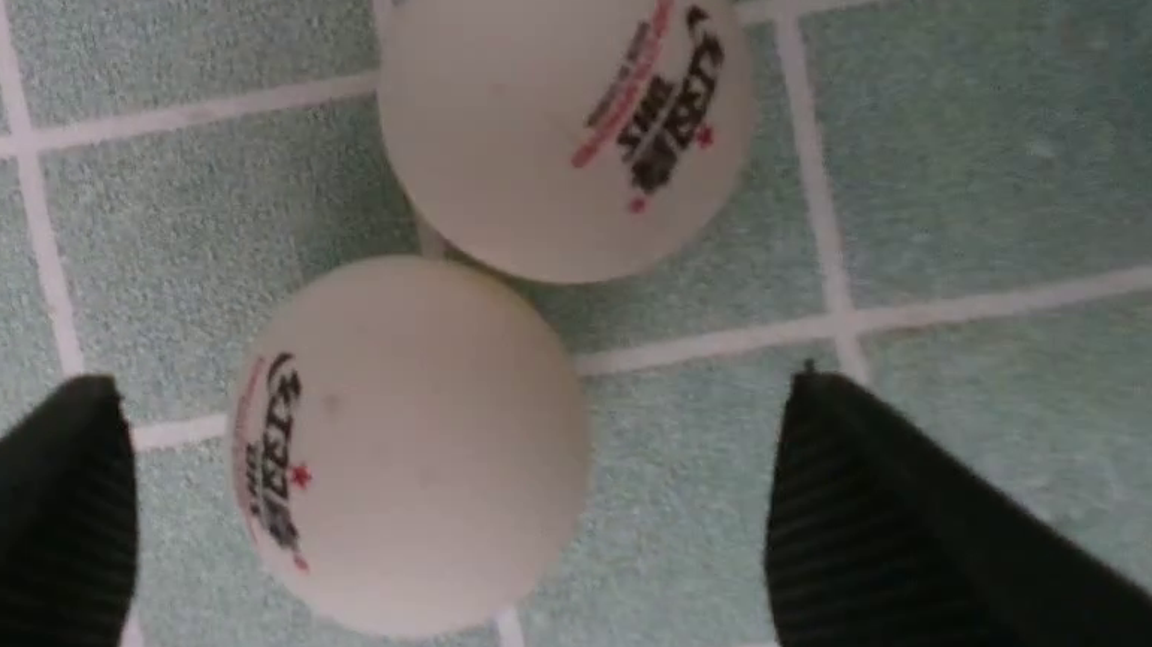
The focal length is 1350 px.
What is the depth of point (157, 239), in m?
0.170
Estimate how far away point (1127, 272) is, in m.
0.162
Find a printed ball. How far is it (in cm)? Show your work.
Location: (408, 449)
Opposite edges: (232, 448), (589, 448)
Apparent size = 589 − 232 = 357 px
True size ≈ 3.7 cm
Distance = focal length × true size ÷ apparent size = 1350 × 3.7 ÷ 357 = 14.0 cm
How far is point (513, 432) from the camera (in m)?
0.136
